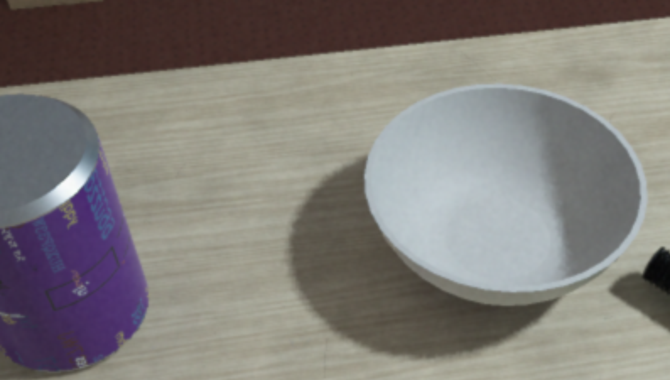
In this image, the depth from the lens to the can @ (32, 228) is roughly 38.3 centimeters.
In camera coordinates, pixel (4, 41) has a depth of 204.1 centimeters.
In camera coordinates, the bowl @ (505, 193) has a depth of 51.3 centimeters.
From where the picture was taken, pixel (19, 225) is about 37.9 centimeters away.
